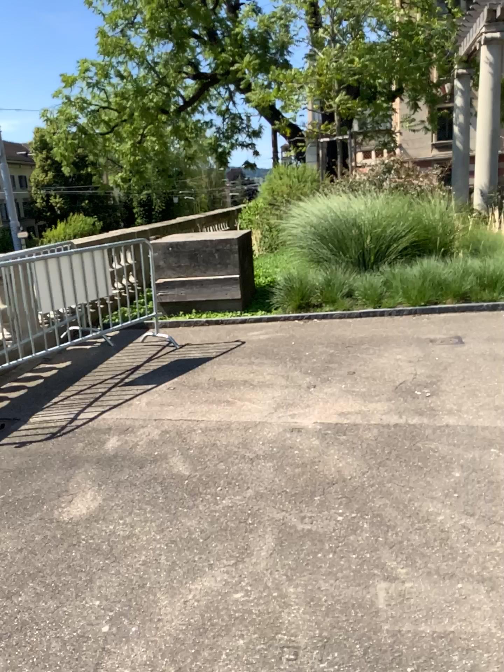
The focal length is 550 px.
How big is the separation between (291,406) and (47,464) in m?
1.59

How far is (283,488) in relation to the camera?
2760 mm

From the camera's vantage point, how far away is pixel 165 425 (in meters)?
3.67

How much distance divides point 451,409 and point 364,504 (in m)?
1.22

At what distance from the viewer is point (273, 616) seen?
1.92 meters

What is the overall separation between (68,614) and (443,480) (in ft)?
5.79

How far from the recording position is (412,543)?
2.23 meters

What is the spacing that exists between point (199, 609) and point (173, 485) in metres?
0.95

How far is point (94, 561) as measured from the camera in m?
2.33

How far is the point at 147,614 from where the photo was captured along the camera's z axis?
1.99 meters

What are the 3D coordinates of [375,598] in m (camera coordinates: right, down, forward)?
(0.44, 0.96, 1.95)

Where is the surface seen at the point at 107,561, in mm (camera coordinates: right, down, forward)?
(-606, 986, 2318)

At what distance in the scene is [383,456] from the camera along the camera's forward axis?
2.97m

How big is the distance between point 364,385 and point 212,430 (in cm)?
118

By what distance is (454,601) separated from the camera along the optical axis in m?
1.90

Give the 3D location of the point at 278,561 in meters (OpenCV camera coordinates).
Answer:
(0.11, 0.94, 2.21)

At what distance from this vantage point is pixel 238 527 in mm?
2465

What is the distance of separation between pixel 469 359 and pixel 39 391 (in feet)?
11.4
